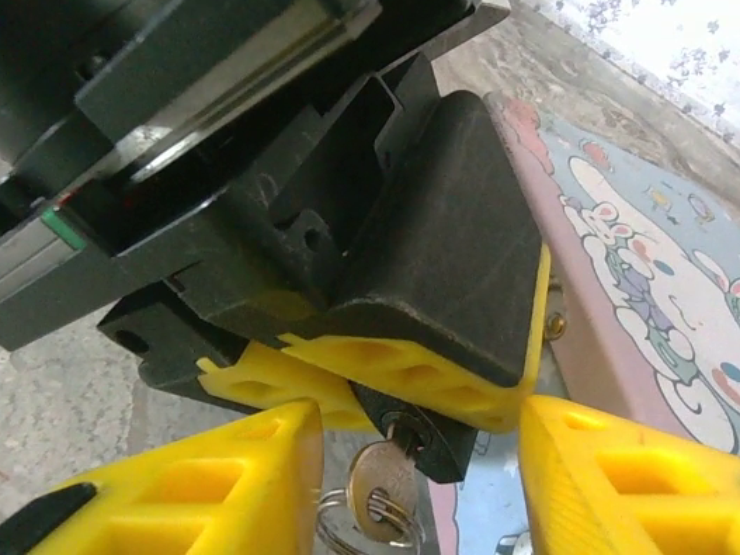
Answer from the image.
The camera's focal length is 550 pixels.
[request] depth from camera for the tiny dark metal padlock near x=417, y=436
A rough figure will do. Spell it out.
[reply] ten centimetres
